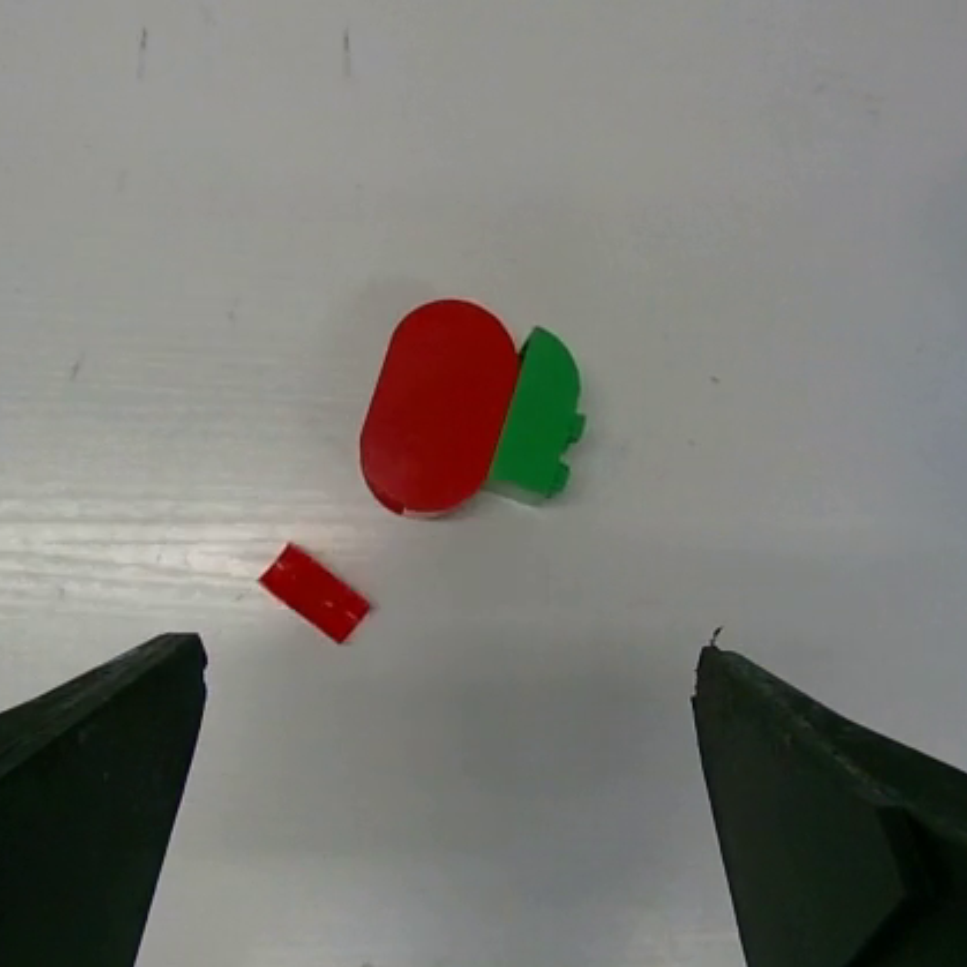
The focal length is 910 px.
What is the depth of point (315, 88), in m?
0.291
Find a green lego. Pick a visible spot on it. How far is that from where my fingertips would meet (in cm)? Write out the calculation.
Where the fingertips would meet: pixel (443, 663), depth ≈ 14.9 cm
Green lego: pixel (543, 421), depth ≈ 26.4 cm
Ahead = object depth - fingertip depth = 26.4 - 14.9 = 11.5 cm
Right of the fingertips ≈ 2.5 cm
Down from the fingertips ≈ -5.8 cm
Total distance = √(ahead² + right² + down²) = √(11.5² + 2.5² + (-5.8)²) = 13.1 cm
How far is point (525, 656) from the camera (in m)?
0.294
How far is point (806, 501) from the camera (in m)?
0.307
